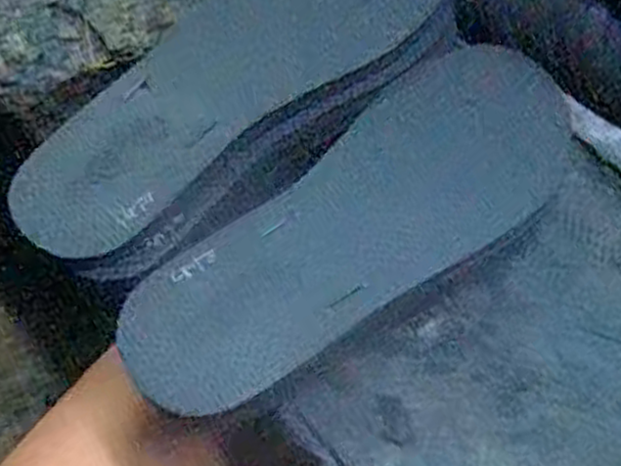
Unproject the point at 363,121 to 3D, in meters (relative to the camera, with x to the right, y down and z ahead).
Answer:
(0.029, -0.060, 0.415)

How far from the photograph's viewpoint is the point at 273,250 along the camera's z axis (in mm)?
376

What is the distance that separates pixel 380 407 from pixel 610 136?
21.9 centimetres

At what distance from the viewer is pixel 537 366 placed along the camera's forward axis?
392 mm

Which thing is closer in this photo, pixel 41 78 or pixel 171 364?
pixel 171 364

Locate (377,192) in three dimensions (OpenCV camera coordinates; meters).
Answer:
(0.035, -0.021, 0.405)

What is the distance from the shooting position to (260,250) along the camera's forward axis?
0.376 m

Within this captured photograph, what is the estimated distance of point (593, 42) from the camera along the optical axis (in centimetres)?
44.8

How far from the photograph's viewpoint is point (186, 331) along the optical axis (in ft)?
1.163

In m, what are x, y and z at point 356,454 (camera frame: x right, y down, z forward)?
(0.022, 0.107, 0.371)

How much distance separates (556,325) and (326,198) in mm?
141

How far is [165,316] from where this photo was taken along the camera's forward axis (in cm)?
35.8

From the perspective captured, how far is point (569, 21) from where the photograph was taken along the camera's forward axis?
1.455 feet

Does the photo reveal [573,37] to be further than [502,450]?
Yes

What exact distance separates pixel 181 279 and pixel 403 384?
12.2cm

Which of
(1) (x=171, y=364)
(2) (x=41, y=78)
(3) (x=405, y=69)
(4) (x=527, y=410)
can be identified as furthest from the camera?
(2) (x=41, y=78)

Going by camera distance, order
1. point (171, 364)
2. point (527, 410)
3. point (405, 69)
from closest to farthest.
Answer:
1. point (171, 364)
2. point (527, 410)
3. point (405, 69)

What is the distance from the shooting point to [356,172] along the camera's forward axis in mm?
405

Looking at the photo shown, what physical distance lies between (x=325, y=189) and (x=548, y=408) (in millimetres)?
158

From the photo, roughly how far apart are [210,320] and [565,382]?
0.183 m

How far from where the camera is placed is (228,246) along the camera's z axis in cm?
37.9

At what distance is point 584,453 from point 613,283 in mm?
97
